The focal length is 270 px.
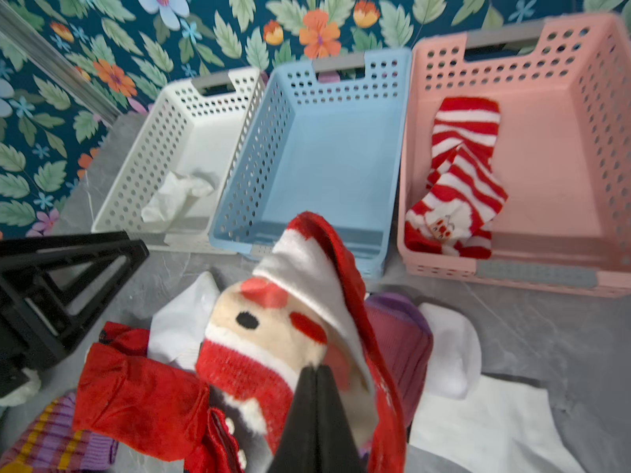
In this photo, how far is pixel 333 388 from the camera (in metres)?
0.08

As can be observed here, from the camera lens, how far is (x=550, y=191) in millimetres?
312

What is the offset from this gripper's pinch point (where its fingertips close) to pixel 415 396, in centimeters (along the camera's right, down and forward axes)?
(9.3, 8.7, 15.1)

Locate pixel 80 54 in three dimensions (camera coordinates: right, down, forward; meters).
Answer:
(-0.506, -0.364, 0.546)

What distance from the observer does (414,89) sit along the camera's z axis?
0.35m

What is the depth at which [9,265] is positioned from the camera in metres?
0.14

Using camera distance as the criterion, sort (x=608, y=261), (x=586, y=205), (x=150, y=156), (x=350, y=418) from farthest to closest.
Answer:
(x=150, y=156) > (x=586, y=205) > (x=608, y=261) > (x=350, y=418)

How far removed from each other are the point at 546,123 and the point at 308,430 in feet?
1.46

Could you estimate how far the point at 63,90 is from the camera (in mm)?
593

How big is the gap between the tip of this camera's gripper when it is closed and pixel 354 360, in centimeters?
1.8

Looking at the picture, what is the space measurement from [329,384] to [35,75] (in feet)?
2.78

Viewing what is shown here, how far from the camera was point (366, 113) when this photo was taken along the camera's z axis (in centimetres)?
42.9

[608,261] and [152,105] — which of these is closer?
[608,261]

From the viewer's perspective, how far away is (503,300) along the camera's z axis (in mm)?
287

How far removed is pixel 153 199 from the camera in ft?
1.41

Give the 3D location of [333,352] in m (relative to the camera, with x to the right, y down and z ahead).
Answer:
(0.006, 0.039, 0.096)

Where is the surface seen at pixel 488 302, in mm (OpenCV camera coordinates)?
(184, 65, 290)

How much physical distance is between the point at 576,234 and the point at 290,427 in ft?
1.19

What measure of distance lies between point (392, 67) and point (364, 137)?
9.4 centimetres

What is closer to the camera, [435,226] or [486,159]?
[435,226]

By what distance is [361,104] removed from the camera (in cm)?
42.9

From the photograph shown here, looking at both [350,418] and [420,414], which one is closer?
[350,418]

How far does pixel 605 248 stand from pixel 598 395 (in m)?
0.13

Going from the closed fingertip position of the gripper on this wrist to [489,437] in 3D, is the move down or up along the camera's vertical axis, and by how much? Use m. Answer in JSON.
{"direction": "down", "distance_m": 0.120}

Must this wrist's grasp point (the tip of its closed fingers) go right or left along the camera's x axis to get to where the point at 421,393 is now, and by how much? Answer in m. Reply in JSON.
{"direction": "right", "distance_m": 0.100}

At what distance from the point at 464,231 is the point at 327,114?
0.29m

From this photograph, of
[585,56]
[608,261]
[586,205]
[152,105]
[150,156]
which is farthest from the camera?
[152,105]
